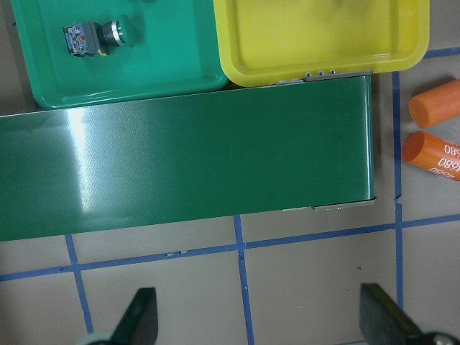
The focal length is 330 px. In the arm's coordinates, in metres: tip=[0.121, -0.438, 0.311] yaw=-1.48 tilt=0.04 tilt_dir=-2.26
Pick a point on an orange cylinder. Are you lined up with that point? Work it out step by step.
Orange cylinder: at (435, 106)
Spot straight below the gripper: (236, 192)
Gap right in the image: about 0.255 m
Gap up in the image: about 0.100 m
Image right, in the arm's axes = (cos(yaw), sin(yaw)) = (cos(-1.48), sin(-1.48)) = (0.091, -0.996)
Image up, in the arm's axes = (-sin(yaw), cos(yaw)) = (0.996, 0.091)
Move = gap right * image right + gap up * image up = 0.255 * (0.091, -0.996) + 0.100 * (0.996, 0.091) = (0.123, -0.245) m
New position = tip + move = (0.121, -0.438) + (0.123, -0.245) = (0.244, -0.683) m
Distance to move = sqrt(0.123^2 + (-0.245)^2) = 0.274 m
Lined up (within 0.02 m)? 0.274 >= 0.02, so no
